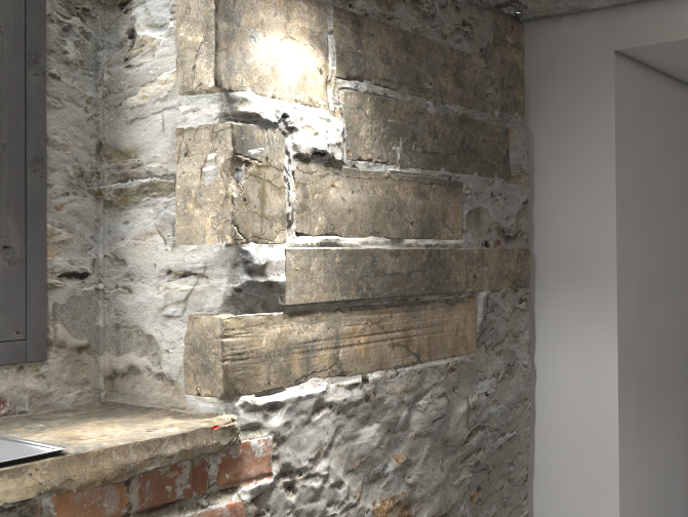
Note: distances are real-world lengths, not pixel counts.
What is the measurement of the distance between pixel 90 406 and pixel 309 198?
66 cm

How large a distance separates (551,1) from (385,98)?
2.47 feet

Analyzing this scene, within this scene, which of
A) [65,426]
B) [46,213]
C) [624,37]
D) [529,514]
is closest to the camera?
[65,426]

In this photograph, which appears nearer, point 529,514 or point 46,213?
point 46,213

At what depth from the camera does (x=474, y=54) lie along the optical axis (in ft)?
8.59

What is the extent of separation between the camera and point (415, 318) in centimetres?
238

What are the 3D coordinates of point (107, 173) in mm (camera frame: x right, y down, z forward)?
(-528, -189, 2060)

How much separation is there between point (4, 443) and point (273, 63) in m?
0.92

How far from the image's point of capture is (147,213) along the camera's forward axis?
1976 mm

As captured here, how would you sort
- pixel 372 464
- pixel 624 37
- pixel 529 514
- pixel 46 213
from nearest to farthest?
1. pixel 46 213
2. pixel 372 464
3. pixel 624 37
4. pixel 529 514

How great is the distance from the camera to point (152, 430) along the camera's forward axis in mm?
1732

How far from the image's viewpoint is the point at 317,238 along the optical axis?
81.4 inches

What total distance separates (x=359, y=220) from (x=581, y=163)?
0.95m

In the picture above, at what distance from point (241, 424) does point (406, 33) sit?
43.5 inches

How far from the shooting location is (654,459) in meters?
2.97

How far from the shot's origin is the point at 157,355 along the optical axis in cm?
196

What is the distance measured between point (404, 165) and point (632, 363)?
1059mm

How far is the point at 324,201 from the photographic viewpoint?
6.86ft

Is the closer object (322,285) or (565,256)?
(322,285)

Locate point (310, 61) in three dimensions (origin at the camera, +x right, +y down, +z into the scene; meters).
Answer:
(-0.08, -0.45, 2.05)

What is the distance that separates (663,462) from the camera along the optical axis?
3.04 metres

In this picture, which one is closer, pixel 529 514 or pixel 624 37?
pixel 624 37

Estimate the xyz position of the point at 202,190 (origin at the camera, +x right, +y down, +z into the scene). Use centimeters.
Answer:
(-29, -14, 190)
